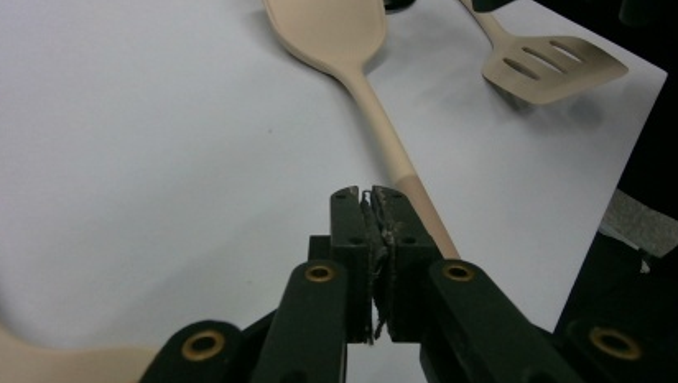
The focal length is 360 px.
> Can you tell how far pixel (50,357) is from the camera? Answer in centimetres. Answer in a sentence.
The distance from the camera to pixel (50,357) is 12.2cm.
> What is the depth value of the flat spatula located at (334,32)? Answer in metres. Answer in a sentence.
The distance from the camera to the flat spatula located at (334,32) is 0.271m.
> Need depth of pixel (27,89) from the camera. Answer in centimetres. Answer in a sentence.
Pixel (27,89) is at a depth of 18.8cm.
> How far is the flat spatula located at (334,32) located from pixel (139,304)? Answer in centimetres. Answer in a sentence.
In the real scene, the flat spatula located at (334,32) and pixel (139,304) are separated by 22.6cm, point to point.
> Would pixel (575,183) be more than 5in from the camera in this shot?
Yes
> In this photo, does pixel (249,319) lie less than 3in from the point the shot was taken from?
No
